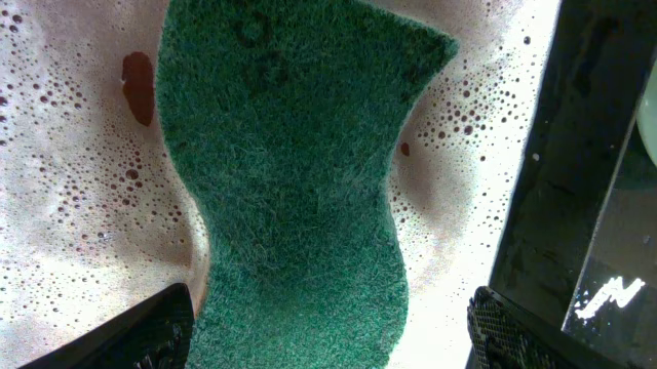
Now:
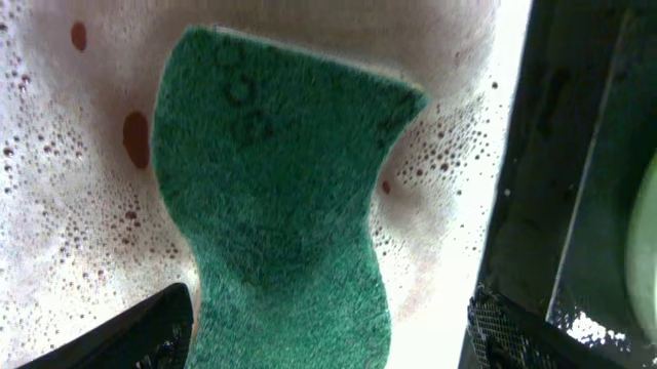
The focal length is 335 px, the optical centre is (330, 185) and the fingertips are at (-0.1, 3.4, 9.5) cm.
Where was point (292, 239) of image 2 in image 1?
[308, 198]
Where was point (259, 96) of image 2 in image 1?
[274, 36]
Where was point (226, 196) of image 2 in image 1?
[237, 148]
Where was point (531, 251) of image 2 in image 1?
[560, 219]
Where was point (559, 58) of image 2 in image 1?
[604, 5]
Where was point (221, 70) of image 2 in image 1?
[232, 4]
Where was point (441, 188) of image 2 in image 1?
[464, 152]
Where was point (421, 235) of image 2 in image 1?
[441, 202]
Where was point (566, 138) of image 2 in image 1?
[607, 95]
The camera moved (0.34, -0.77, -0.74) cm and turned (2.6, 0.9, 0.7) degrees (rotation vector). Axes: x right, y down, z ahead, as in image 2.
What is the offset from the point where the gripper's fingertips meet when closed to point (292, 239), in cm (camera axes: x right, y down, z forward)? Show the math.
Same point in image 1: (308, 198)
Lens distortion: small
Corrected for the turn = (308, 198) rotated by (-2.6, -0.9, -0.7) degrees = (303, 214)
Disparity in y = 214 − 239 = -25 px
Pixels from centre = 214 − 185 = 29 px
Depth = (focal length × move down − pixels from centre × move ahead) / disparity = (335 × (-0.77) − 29 × (-0.74)) / (-25) = (-257.95 − (-21.46)) / (-25) = -236.49 / (-25) = 9.5 cm
Right of the camera = (x − centre x) × depth / focal length = (292 − 330) × 9.5 / 335 = -1.1 cm
Down from the camera = (y − centre y) × depth / focal length = (239 − 185) × 9.5 / 335 = 1.5 cm
Offset = (right, down, depth) − fingertips = (-1.1, 1.5, 9.5) − (-0.1, 3.4, 9.5) = (-1.0, -1.9, 0.0) cm
Between the fingers? maybe
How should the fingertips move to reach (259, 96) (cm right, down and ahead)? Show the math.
Same point in image 1: (274, 36)
Lens distortion: small
Corrected for the turn = (274, 36) rotated by (-2.6, -0.9, -0.7) degrees = (268, 54)
Disparity in y = 54 − 96 = -42 px
Pixels from centre = 54 − 185 = -131 px
Depth = (focal length × move down − pixels from centre × move ahead) / disparity = (335 × (-0.77) − (-131) × (-0.74)) / (-42) = (-257.95 − 96.94) / (-42) = -354.89 / (-42) = 8.4 cm
Right of the camera = (x − centre x) × depth / focal length = (259 − 330) × 8.4 / 335 = -1.8 cm
Down from the camera = (y − centre y) × depth / focal length = (96 − 185) × 8.4 / 335 = -2.2 cm
Offset = (right, down, depth) − fingertips = (-1.8, -2.2, 8.4) − (-0.1, 3.4, 9.5) = (-1.7, -5.6, -1.1) cm
Between the fingers? no
